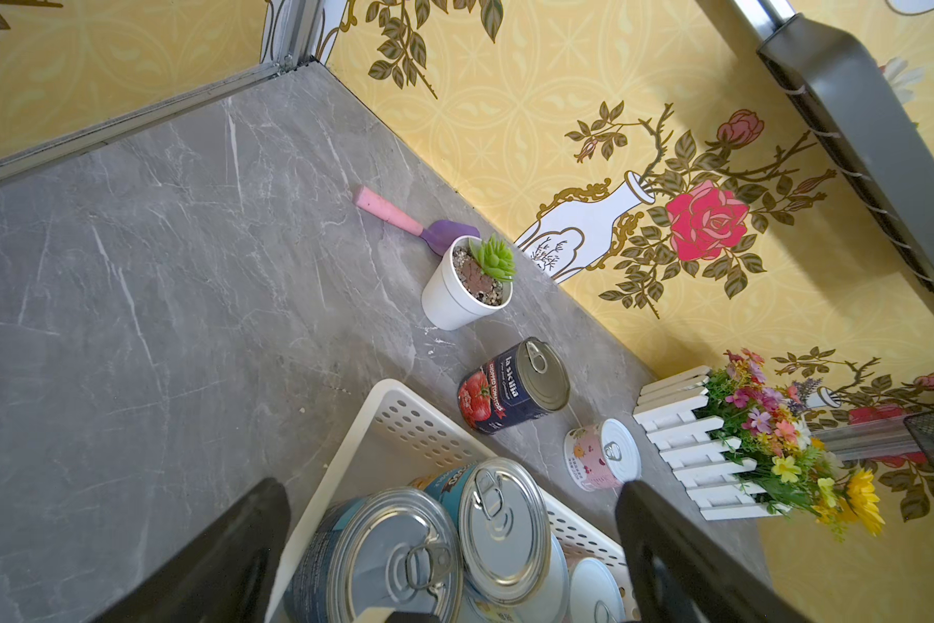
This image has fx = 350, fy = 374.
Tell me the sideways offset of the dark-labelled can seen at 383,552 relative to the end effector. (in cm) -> 3.7 cm left
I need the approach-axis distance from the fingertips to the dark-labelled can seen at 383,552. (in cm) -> 5.6 cm
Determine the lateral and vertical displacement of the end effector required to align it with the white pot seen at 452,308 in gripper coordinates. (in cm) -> 0.7 cm right, then 9.9 cm down
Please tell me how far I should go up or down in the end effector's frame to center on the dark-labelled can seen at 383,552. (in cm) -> 12.5 cm down
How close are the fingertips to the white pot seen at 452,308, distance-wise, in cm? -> 30.9 cm
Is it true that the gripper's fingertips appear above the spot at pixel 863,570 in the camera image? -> yes
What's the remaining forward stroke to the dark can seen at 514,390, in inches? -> 8.1 in
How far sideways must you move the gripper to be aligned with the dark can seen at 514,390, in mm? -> 68 mm right
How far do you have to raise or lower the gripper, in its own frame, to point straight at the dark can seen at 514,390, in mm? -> 139 mm down
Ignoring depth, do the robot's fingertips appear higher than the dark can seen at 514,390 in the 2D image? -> no
